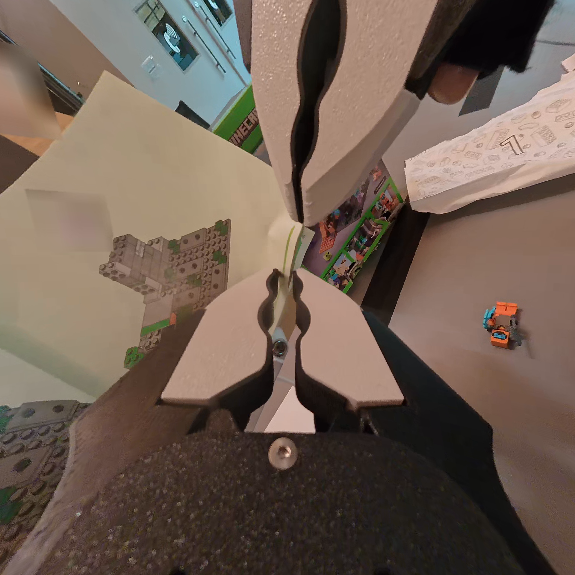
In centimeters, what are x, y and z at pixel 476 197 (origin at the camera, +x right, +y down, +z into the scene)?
(23.2, -11.1, 29.6)

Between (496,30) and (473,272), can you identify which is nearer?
(496,30)

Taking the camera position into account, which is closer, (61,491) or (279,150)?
(61,491)

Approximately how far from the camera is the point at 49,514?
4.4 cm

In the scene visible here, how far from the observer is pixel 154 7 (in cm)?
345.2

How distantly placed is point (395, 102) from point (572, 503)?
0.28 meters

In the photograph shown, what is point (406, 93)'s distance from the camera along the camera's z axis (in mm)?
66

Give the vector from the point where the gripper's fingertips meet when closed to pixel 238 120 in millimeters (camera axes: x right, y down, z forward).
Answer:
(-46, -154, 92)

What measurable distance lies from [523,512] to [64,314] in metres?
0.34

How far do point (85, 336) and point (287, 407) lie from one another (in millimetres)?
267

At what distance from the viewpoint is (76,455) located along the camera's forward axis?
0.169ft

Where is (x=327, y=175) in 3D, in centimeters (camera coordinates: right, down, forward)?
(1.4, -4.0, 8.6)

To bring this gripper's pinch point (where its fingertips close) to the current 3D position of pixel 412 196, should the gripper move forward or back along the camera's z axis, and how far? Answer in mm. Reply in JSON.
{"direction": "forward", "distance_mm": 220}

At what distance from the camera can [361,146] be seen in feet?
0.25

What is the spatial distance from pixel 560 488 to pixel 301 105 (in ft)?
0.97

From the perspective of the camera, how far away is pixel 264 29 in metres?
0.08

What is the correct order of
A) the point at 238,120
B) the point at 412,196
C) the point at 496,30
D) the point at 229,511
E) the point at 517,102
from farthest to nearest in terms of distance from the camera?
the point at 517,102 > the point at 412,196 > the point at 238,120 > the point at 496,30 > the point at 229,511

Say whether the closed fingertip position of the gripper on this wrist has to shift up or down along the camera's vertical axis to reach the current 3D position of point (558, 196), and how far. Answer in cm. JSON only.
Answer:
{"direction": "up", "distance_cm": 9.1}

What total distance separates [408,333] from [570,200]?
218mm

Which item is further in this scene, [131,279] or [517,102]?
[517,102]

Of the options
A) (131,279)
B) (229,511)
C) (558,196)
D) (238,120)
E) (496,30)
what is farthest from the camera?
(558,196)

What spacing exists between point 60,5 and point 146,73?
0.95m

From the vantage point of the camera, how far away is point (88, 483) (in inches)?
1.86

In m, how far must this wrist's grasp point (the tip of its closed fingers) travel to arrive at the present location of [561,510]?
0.26

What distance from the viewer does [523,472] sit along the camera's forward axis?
0.615 ft

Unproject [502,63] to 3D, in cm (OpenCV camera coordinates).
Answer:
(6.5, -6.7, 7.3)

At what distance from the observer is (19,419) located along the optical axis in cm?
11.6
